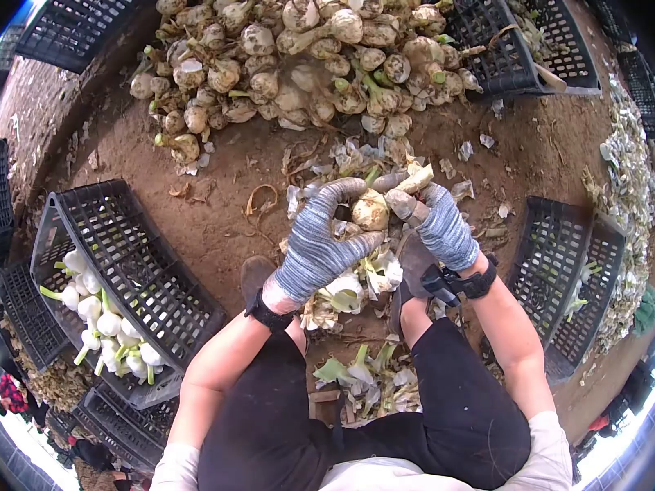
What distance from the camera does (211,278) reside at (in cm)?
52.6

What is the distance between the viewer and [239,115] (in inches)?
15.12

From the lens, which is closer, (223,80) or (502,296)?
(502,296)

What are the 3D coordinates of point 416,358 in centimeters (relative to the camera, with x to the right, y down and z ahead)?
(15.3, 19.1, 37.6)

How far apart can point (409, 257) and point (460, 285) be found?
0.202 meters

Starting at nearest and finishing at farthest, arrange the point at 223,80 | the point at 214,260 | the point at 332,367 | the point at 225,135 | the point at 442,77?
the point at 442,77
the point at 223,80
the point at 225,135
the point at 214,260
the point at 332,367

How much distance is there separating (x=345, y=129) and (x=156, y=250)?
47.8cm

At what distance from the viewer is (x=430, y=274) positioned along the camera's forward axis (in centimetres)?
31.2

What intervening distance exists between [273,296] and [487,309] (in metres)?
0.273

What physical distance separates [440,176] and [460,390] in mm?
405

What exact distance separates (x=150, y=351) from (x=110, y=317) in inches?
4.49

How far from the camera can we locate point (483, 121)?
0.436m

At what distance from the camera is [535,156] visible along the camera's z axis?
17.78 inches

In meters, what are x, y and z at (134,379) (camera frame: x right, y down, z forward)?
(-0.500, 0.349, 0.439)

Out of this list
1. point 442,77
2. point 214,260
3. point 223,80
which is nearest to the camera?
point 442,77

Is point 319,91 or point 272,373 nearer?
point 272,373

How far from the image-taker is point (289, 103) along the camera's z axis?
0.362 metres

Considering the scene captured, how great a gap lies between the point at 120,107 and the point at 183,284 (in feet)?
1.580

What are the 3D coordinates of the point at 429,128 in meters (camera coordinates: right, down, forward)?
(0.209, -0.240, 0.445)

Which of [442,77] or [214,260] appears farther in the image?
[214,260]

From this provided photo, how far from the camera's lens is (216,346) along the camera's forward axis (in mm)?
276

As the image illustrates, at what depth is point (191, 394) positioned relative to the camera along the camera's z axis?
24.9cm

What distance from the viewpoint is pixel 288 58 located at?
1.056ft
